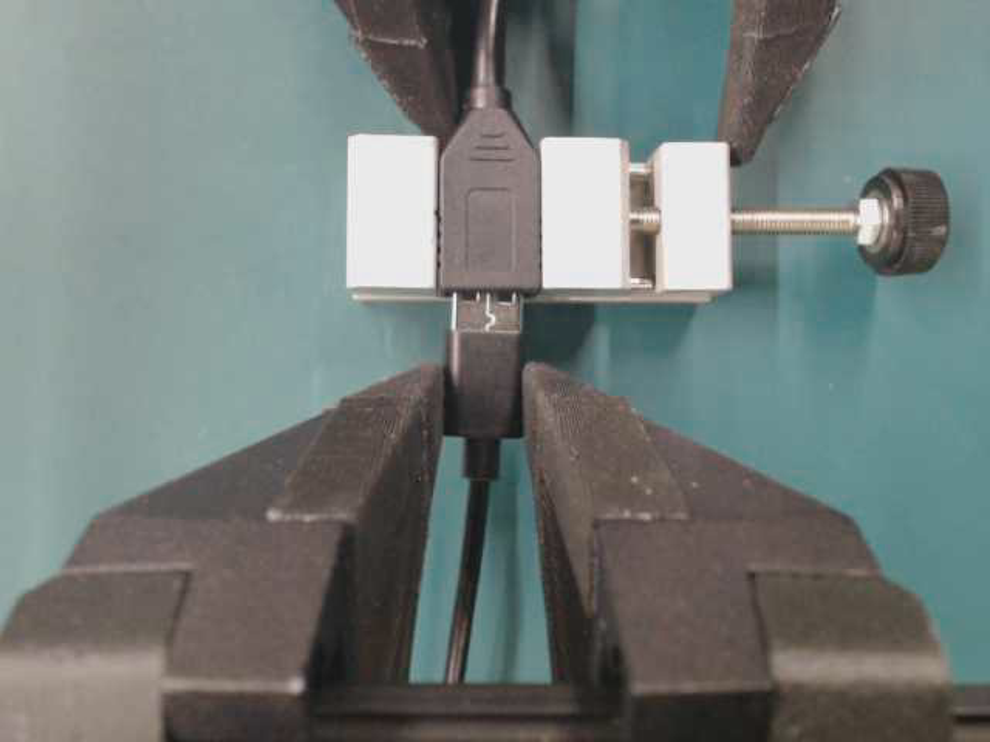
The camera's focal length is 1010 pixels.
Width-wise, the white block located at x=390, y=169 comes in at 0.5 inches.
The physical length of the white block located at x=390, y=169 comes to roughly 0.9 inches.
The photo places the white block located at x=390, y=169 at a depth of 5.9 inches.
